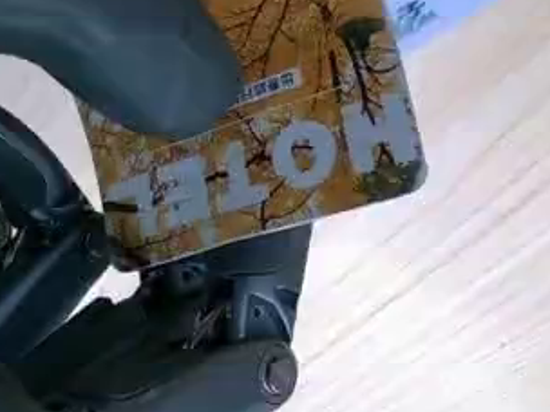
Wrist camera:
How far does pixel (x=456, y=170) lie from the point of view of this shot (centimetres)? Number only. 22.4
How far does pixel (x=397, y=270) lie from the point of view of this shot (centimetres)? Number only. 25.6
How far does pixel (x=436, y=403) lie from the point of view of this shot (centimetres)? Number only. 32.7
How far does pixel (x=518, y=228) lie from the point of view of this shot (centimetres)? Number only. 24.6
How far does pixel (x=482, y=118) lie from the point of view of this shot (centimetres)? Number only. 21.0
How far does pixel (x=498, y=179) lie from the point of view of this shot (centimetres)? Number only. 22.8
